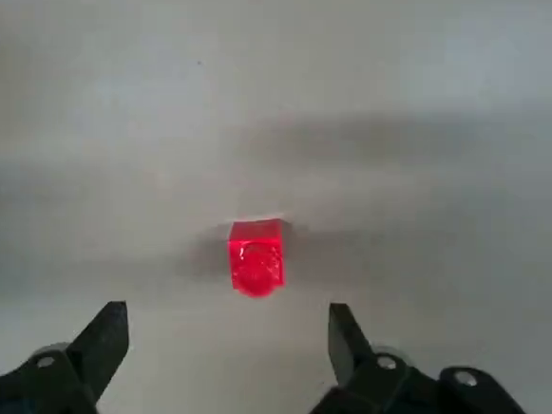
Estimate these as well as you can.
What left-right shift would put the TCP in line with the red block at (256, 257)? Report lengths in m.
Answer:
Laterally, the red block at (256, 257) lies away from the gripper tips by 0.011 m to the right.
